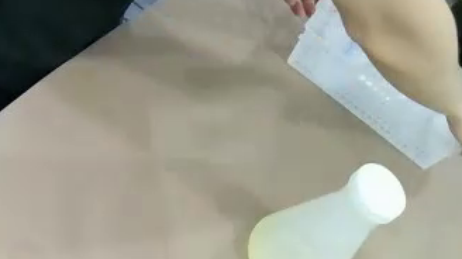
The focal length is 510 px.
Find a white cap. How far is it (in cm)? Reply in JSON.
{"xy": [376, 189], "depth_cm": 41.8}
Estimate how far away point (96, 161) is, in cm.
49.8
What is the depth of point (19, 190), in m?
0.441
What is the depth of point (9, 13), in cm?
42.1
